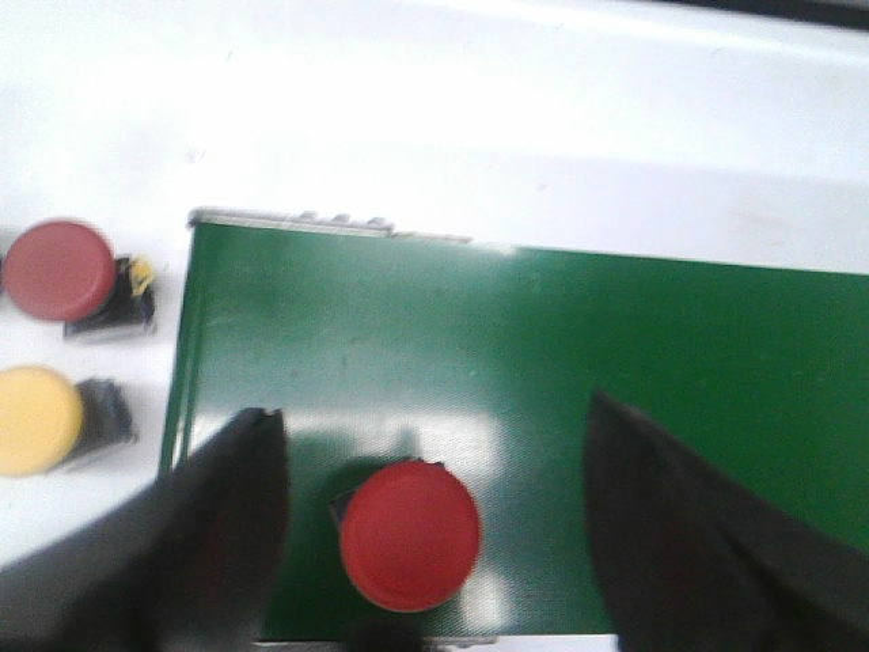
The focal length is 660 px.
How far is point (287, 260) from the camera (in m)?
0.261
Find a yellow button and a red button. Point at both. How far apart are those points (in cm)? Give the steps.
Yellow button: at (41, 404), depth ≈ 23.4 cm
Red button: at (412, 535), depth ≈ 17.3 cm
Offset across the image ≈ 13.3 cm
Depth offset = 23.4 - 17.3 = 6.1 cm
Distance = sqrt(offset across the image^2 + depth offset^2) = sqrt(13.3^2 + 6.1^2) = 14.6 cm
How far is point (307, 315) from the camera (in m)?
0.259
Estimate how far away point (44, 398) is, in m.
0.234
